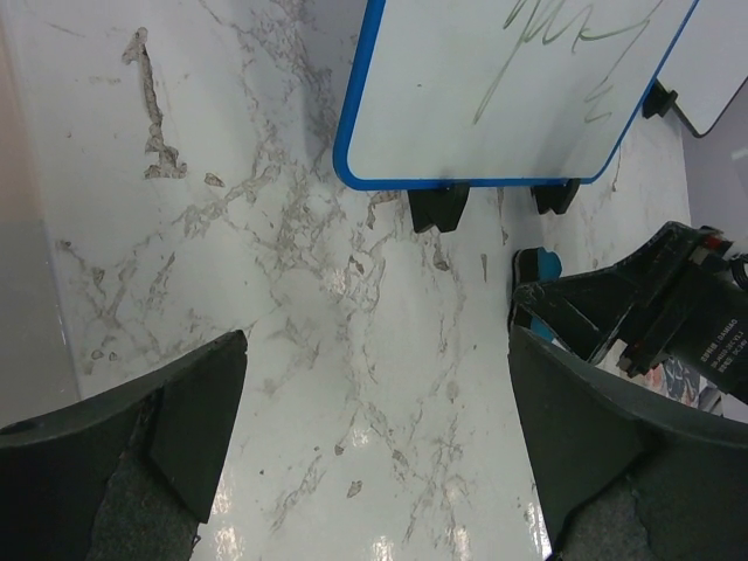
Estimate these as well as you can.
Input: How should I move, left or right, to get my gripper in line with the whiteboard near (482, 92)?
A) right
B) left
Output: A) right
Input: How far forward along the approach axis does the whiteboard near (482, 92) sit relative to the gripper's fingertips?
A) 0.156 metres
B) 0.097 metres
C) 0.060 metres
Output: A) 0.156 metres
